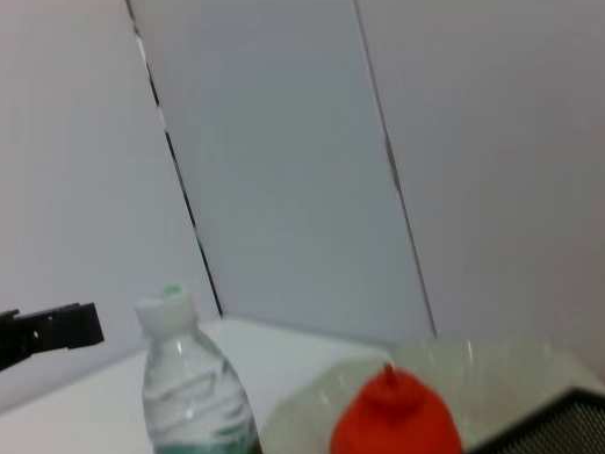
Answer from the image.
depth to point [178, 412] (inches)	15.1
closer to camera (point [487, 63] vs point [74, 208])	point [487, 63]
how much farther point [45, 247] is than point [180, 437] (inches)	18.1
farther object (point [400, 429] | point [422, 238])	point [422, 238]
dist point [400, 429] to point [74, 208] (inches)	22.0
